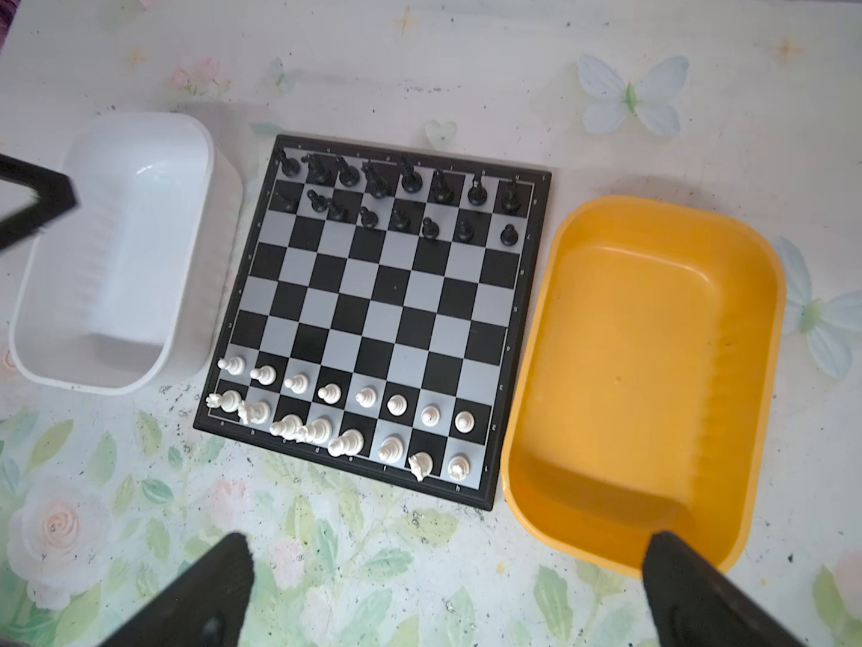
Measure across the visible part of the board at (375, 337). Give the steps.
Actual size: about 28.6 cm
Edges: (341, 469), (425, 152)
Size in the image = sqrt((425 - 341)^2 + (469 - 152)^2) = 328 px
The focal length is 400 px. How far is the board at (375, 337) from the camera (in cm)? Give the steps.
Depth = focal length * actual size / size in the image = 400 * 28.6 / 328 = 34.9 cm
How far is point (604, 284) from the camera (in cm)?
36.1
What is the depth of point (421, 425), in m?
0.349
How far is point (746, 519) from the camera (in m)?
0.262
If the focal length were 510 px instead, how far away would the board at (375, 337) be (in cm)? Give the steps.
Depth = focal length * actual size / size in the image = 510 * 28.6 / 328 = 44.5 cm
